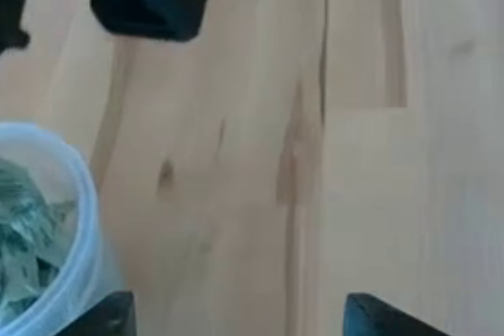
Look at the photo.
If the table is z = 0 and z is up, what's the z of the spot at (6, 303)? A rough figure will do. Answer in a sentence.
It's 7 centimeters up.
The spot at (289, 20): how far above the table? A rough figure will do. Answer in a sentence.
Its height is 0 centimeters.
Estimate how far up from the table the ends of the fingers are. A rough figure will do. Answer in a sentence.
The tips are 15 centimeters up.
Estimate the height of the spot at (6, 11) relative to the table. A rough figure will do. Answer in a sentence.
It's 15 centimeters up.
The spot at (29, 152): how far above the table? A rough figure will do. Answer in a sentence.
It's 8 centimeters up.
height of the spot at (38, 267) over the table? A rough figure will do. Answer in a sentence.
It's 7 centimeters up.
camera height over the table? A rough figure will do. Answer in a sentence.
The camera is at 26 centimeters.
